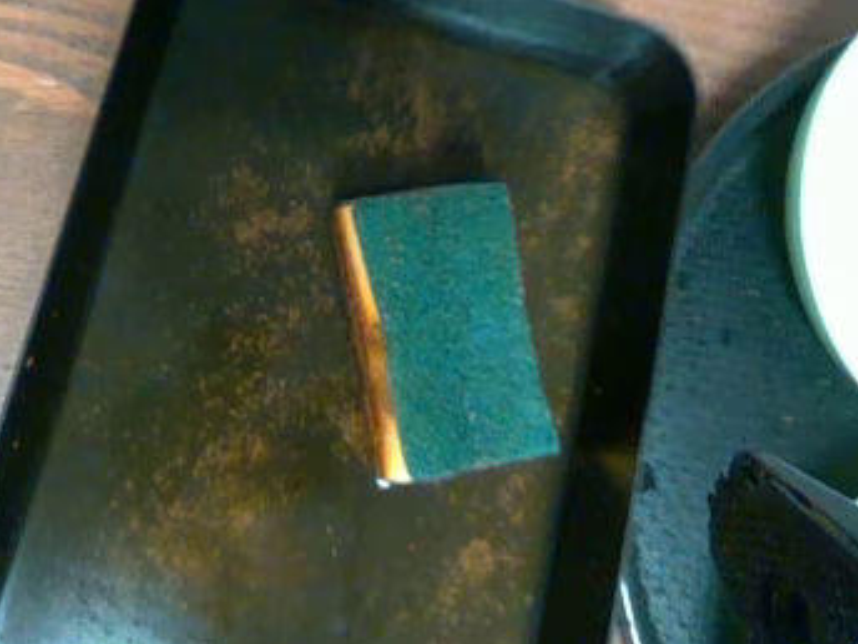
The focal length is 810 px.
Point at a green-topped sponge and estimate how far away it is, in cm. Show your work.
Location: (460, 415)
Opposite edges: (423, 191), (469, 467)
Size in the image = √((469 − 423)² + (467 − 191)²) = 280 px
True size ≈ 8.6 cm
Depth = focal length × true size ÷ size in the image = 810 × 8.6 ÷ 280 = 24.9 cm
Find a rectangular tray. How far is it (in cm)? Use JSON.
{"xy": [342, 68], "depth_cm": 29.2}
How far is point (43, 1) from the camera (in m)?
0.280
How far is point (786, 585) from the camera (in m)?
0.081
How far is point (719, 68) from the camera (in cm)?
32.2
